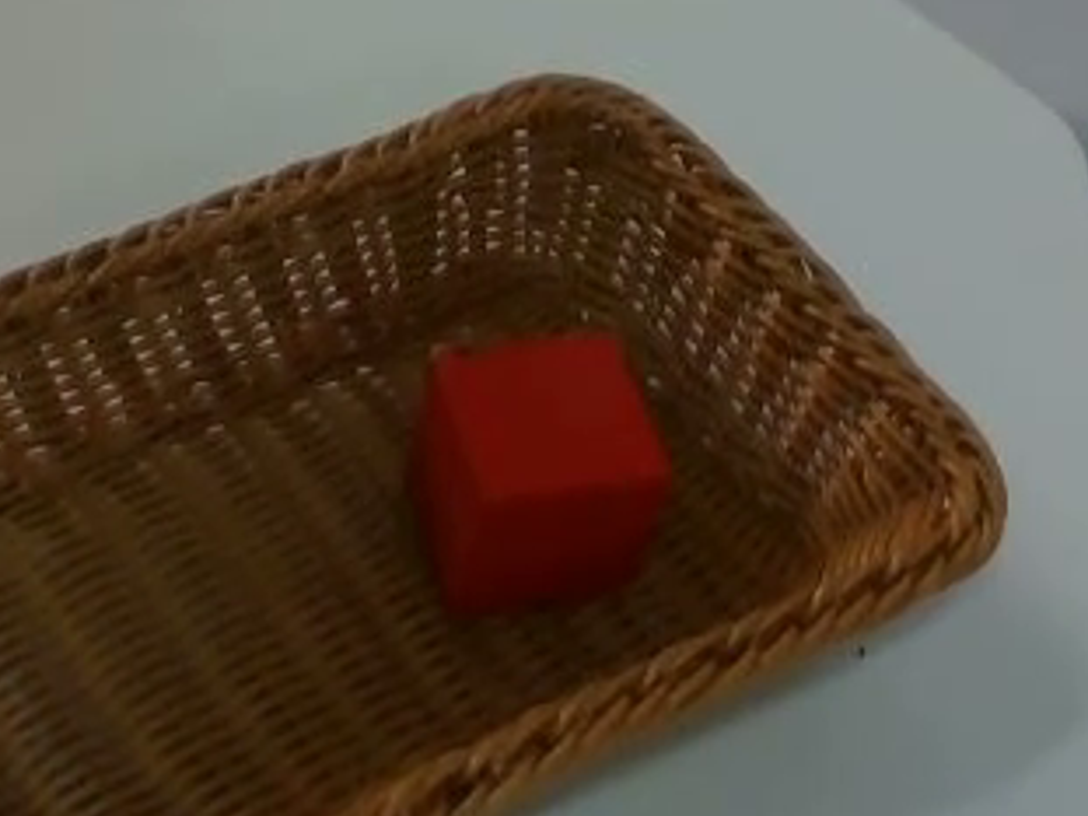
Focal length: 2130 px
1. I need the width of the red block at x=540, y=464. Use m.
Looks like 0.069 metres.
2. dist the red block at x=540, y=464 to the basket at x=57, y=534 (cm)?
It comes to 13.0 centimetres.
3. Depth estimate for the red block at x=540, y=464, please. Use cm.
51.6 centimetres.
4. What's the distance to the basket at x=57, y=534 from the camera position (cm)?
Estimated at 55.9 centimetres.
